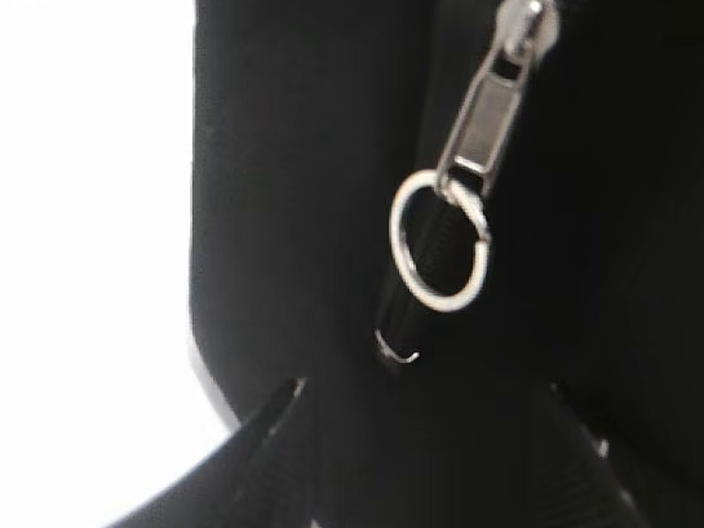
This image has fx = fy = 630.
Relative to the jaws and in their own frame, the zipper at pixel (485, 125) is 0.3 inches to the right, 2.2 inches up and 0.0 inches back.
